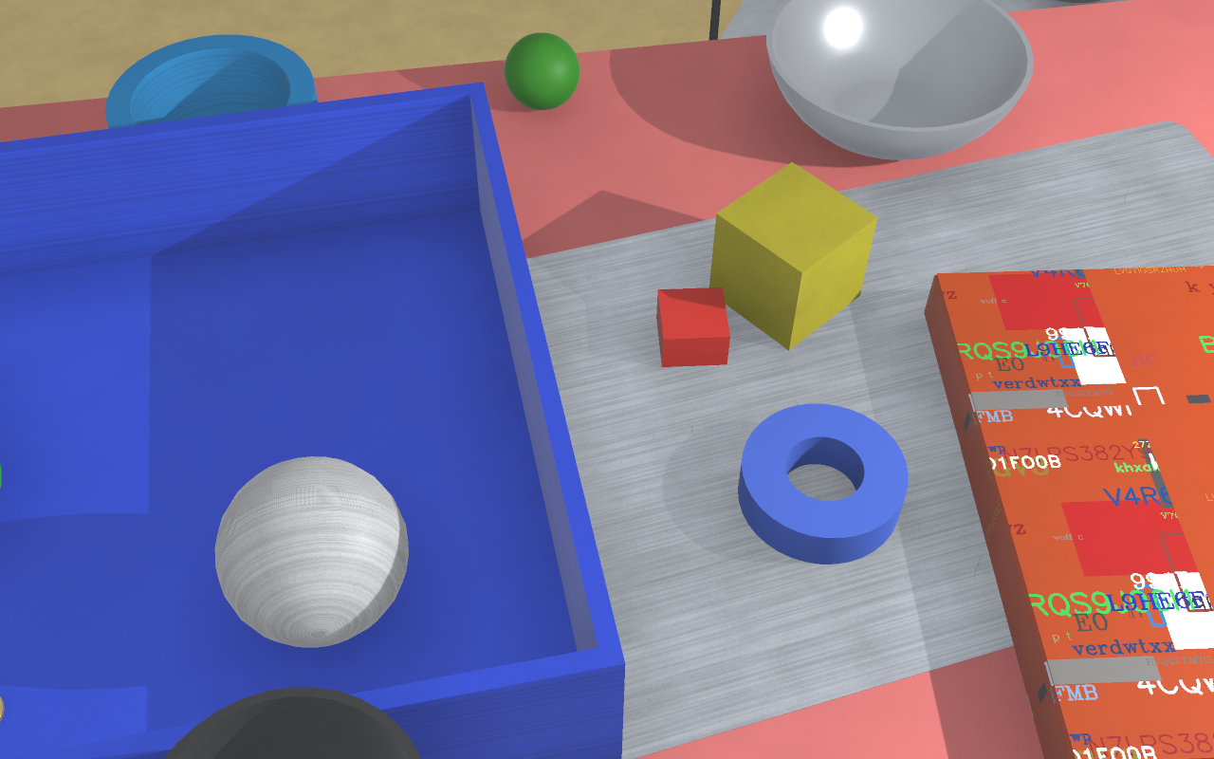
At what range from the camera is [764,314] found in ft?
1.981

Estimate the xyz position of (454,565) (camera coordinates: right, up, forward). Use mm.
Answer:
(-60, -74, 528)

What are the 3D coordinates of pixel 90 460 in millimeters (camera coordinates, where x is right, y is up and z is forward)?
(-217, -34, 560)

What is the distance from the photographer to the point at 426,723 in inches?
16.70

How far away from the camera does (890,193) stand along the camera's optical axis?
2.210 ft

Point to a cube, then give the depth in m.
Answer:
(791, 254), 0.574 m

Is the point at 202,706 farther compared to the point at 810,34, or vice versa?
the point at 810,34

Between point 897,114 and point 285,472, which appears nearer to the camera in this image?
point 285,472

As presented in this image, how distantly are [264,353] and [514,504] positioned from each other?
5.57 inches

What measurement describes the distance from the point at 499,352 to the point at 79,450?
7.21 inches

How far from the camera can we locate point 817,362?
601mm

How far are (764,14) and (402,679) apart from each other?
191.8 centimetres

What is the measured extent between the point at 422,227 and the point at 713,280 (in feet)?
0.479

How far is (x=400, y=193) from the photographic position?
640mm

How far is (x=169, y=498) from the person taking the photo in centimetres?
54.8

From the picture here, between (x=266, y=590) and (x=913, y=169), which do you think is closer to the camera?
(x=266, y=590)

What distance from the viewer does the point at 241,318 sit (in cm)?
61.2

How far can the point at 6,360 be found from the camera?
1.952ft
